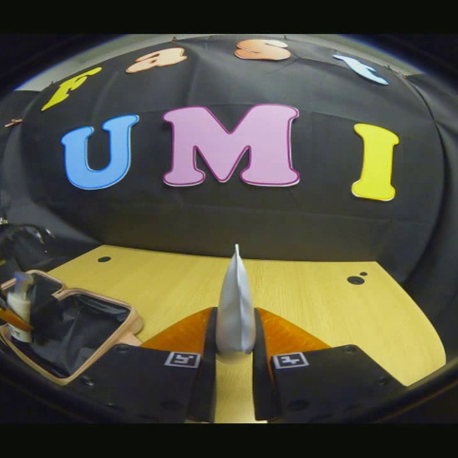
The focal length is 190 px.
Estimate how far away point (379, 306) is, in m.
0.35
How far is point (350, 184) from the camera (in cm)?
45.5
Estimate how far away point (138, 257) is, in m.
0.65
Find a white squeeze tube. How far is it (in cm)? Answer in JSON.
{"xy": [234, 315], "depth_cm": 10.2}
